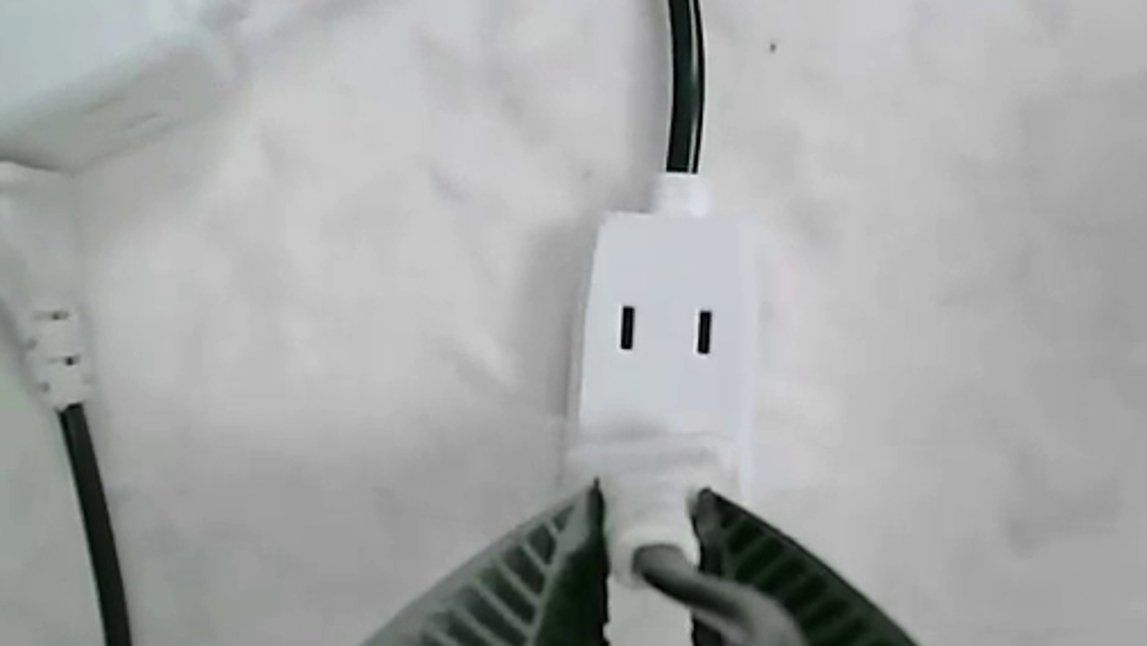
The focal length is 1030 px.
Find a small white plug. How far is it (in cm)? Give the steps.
Pixel: (17, 223)
Endpoints: (9, 164), (32, 378)
Apparent span = √((32 − 9)² + (378 − 164)²) = 215 px
Actual span ≈ 3.5 cm
Distance = focal length × actual span / apparent span = 1030 × 3.5 / 215 = 16.8 cm
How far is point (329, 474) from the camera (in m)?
0.174
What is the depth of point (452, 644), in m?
0.100
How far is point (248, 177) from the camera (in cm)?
17.3
